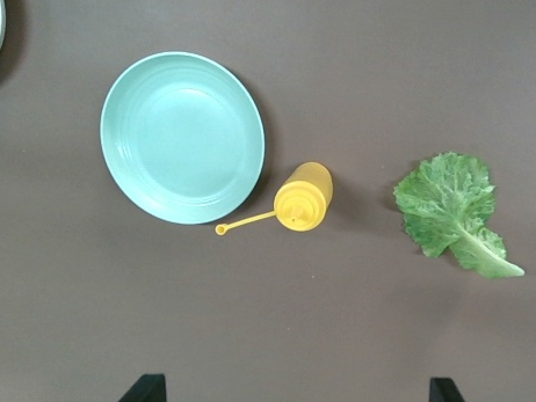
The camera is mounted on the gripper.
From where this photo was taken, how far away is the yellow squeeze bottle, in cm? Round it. 40 cm
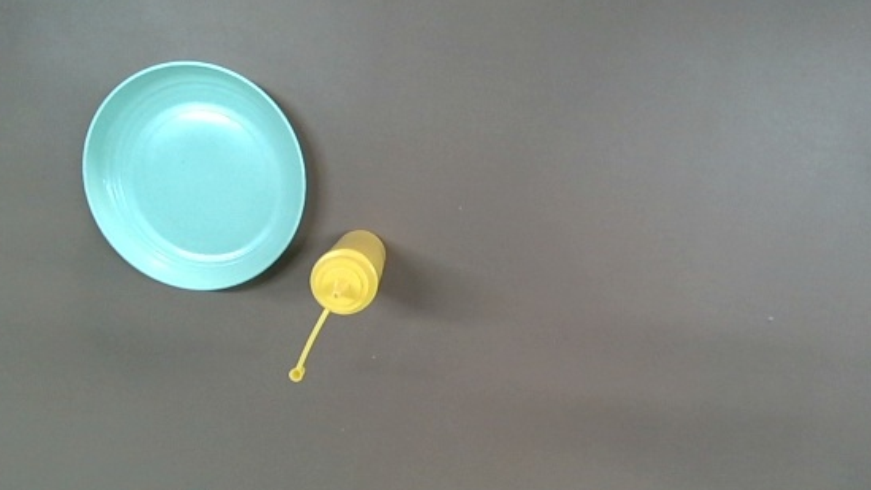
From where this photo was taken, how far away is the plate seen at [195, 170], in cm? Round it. 56 cm
